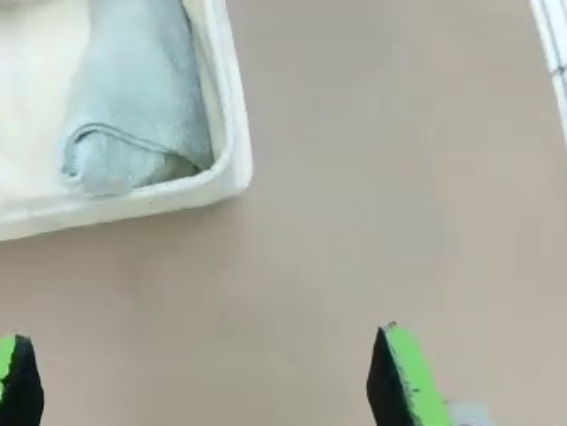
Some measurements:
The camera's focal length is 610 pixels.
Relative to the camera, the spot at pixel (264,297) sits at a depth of 19.3 inches.
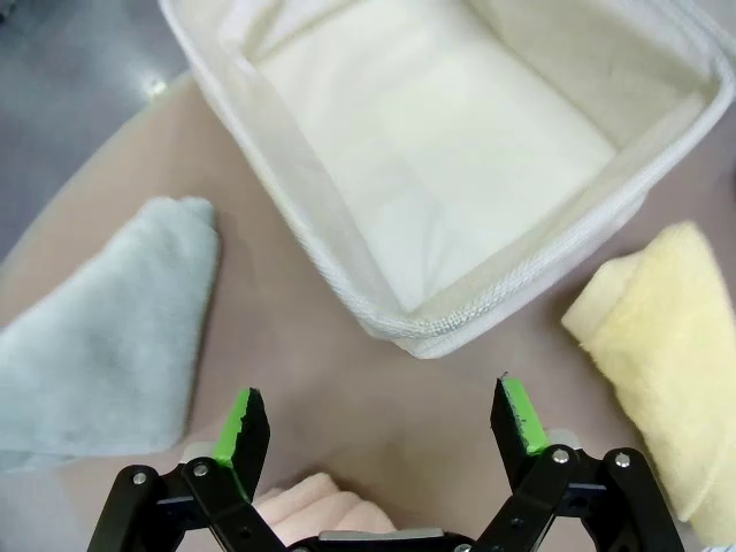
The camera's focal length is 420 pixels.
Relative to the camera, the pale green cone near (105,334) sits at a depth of 8.4 inches.
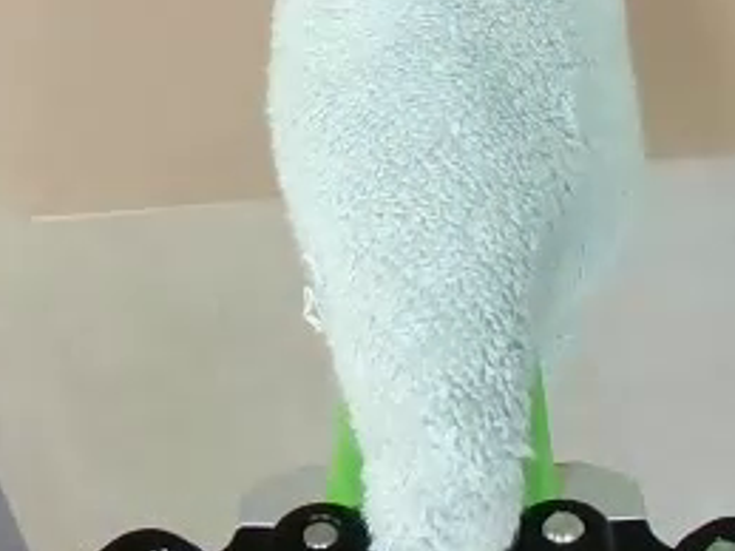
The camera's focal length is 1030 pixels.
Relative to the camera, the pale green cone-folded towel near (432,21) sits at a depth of 5.4 inches.
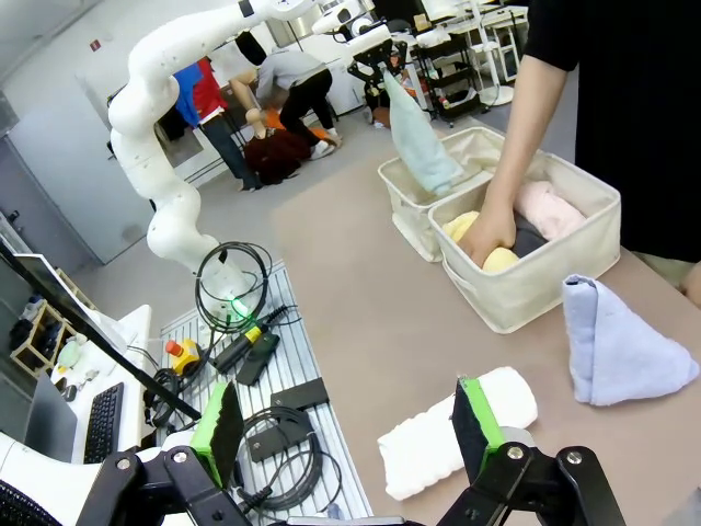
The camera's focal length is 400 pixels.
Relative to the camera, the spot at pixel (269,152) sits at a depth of 136.9 inches.
